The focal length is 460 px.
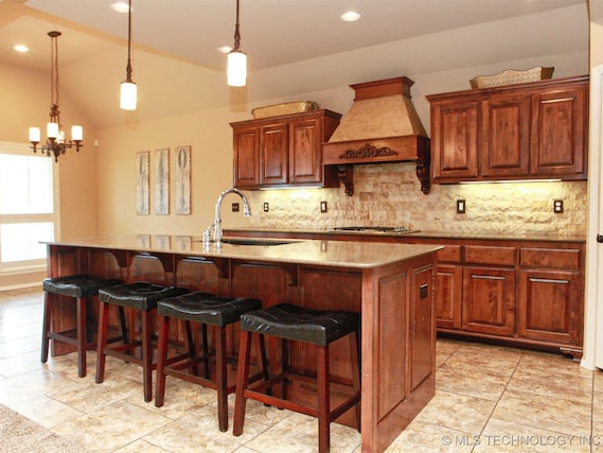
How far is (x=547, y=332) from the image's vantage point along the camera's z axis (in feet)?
12.3

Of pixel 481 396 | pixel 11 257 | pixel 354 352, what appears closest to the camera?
pixel 354 352

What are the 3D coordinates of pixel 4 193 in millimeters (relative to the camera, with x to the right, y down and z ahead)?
(-4340, -481, 6656)

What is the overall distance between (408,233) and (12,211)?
580cm

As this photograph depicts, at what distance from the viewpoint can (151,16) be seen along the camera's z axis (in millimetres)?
3832

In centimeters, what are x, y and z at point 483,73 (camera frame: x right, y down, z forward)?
(181, -151, 458)

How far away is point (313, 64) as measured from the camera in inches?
204

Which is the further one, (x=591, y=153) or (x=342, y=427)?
(x=591, y=153)

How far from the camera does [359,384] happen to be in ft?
8.09

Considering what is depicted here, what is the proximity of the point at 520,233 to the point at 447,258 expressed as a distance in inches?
34.4

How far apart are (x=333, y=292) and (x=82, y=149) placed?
260 inches

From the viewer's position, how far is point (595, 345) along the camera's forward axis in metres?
3.41

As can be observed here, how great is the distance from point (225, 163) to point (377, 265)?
4.73m

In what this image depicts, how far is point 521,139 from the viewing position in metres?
4.04

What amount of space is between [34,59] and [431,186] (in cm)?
570

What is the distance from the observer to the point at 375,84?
496cm

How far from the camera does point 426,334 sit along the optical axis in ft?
9.02

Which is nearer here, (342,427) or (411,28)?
(342,427)

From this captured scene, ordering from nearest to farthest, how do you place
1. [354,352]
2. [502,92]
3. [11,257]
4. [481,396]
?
[354,352] → [481,396] → [502,92] → [11,257]

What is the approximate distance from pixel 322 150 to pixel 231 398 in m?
3.07

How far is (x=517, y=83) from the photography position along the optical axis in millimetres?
4048

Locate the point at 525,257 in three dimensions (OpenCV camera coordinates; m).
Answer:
(1.84, 0.25, 3.80)

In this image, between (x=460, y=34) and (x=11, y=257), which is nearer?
(x=460, y=34)
